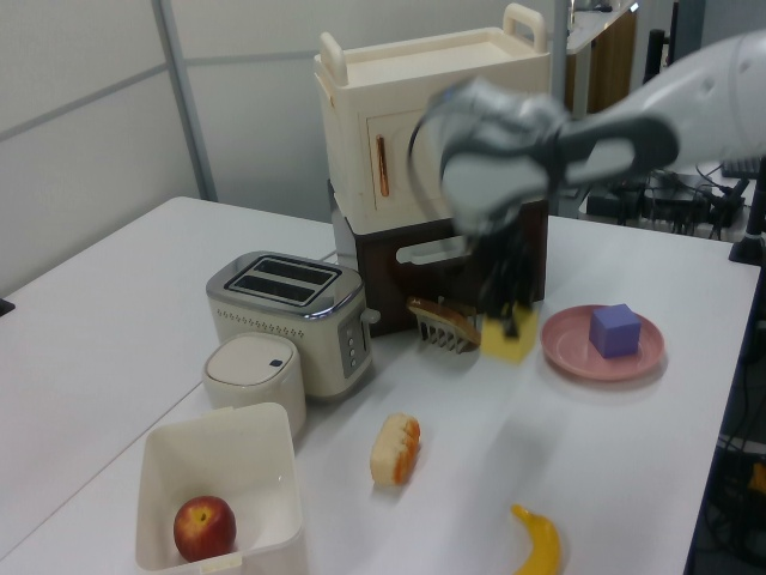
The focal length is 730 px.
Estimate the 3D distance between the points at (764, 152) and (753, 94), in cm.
6.3
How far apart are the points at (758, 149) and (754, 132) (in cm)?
2.3
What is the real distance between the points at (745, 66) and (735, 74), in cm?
0.9
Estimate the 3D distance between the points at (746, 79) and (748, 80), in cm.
0.2
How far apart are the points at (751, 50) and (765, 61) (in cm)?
1.9
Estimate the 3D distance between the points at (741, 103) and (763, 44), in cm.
5.0
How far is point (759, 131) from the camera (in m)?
0.621
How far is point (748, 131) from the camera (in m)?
0.626
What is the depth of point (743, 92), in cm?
61.4
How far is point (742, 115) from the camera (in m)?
0.621
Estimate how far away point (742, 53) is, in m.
0.620
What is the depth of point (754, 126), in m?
0.620
